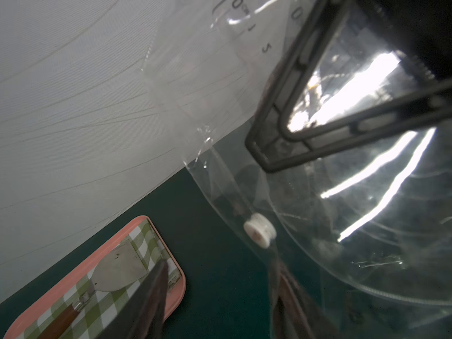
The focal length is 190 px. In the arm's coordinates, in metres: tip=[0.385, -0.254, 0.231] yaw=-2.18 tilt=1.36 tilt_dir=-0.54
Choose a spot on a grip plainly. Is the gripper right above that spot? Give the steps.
Grip plainly: pixel (66, 317)
Spot straight below the gripper: below the image
Offset right in the image ≈ -0.329 m
Offset up in the image ≈ 0.052 m
Image right, in the arm's axes = (cos(yaw), sin(yaw)) = (cos(-2.18), sin(-2.18)) = (-0.572, -0.820)
Image up, in the arm's axes = (-sin(yaw), cos(yaw)) = (0.820, -0.572)
Move = offset right · image right + offset up · image up = -0.329 · (-0.572, -0.820) + 0.052 · (0.820, -0.572) = (0.231, 0.240) m
Goal = tip + move = (0.385, -0.254) + (0.231, 0.240) = (0.616, -0.014) m
Distance to move = √(0.231² + 0.240²) = 0.333 m
Lined up (within 0.02 m)? 0.333 ≥ 0.02, so no
